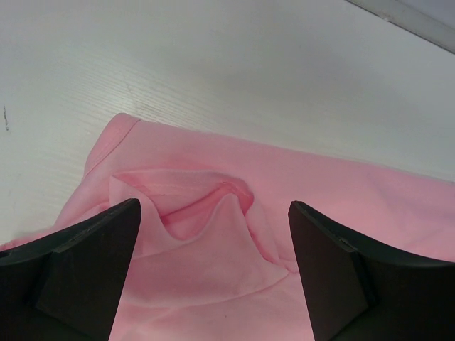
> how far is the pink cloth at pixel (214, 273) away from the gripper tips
67 millimetres
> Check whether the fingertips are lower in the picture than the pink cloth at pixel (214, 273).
no
